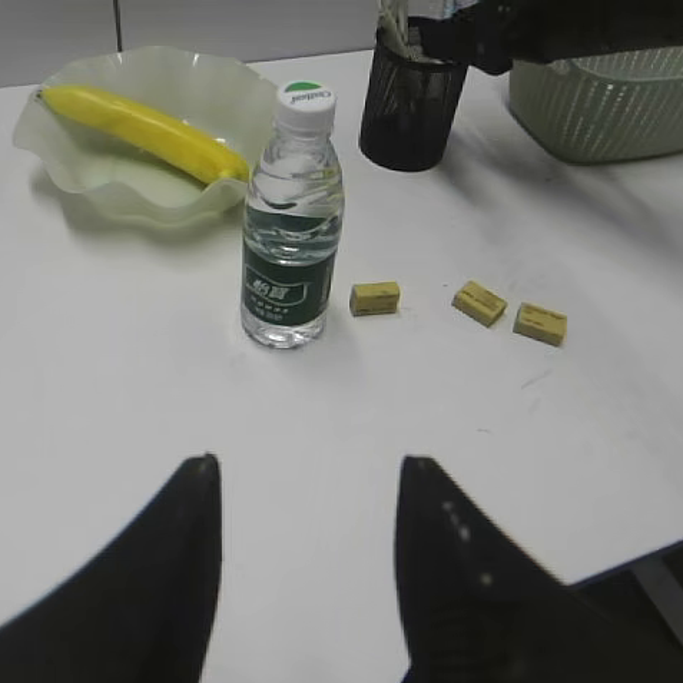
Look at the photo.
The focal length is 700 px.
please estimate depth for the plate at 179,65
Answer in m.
Roughly 0.611 meters
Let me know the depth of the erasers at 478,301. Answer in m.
Roughly 0.494 meters
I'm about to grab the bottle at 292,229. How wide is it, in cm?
Roughly 5.5 centimeters
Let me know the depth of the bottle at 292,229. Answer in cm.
Roughly 39.2 centimeters
